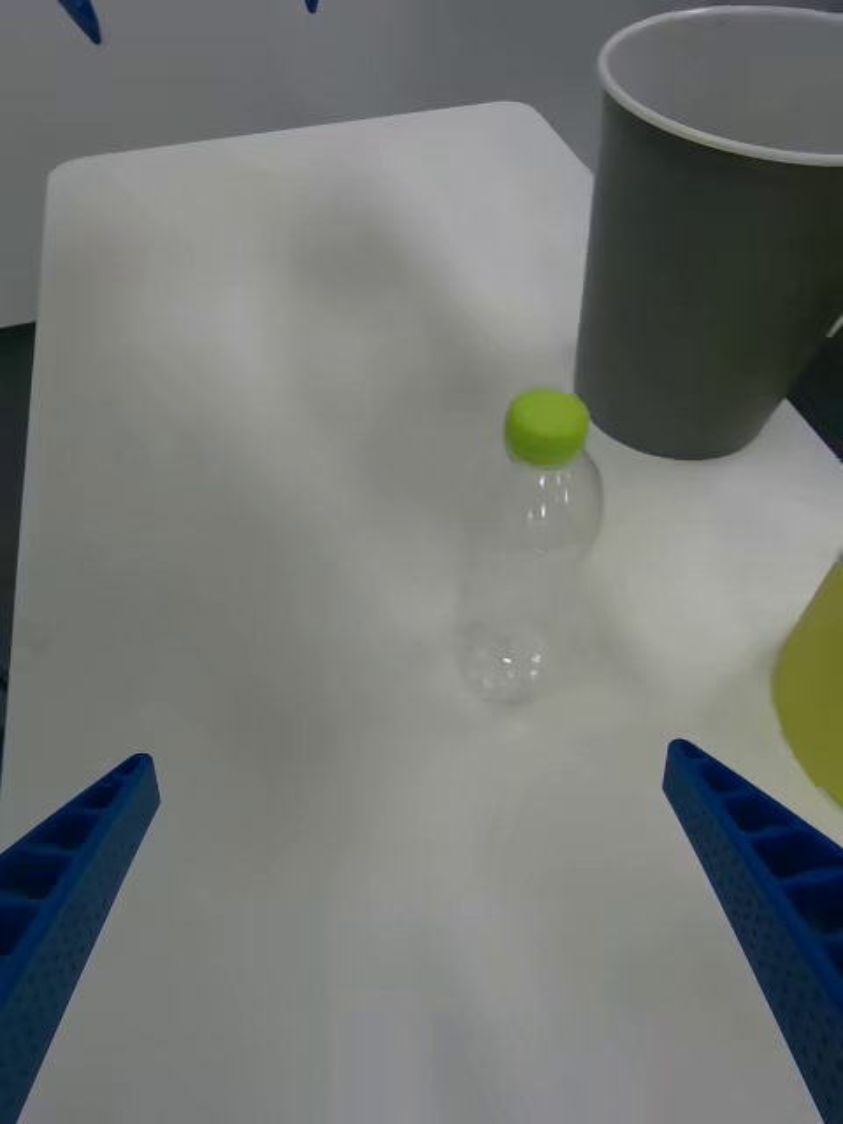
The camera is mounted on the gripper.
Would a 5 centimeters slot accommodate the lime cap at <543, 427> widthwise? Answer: Yep
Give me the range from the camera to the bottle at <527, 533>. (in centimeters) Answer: 27.9 centimeters
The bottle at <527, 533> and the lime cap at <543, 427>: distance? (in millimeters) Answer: 44 millimeters
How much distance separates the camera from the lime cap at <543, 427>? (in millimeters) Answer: 255 millimeters
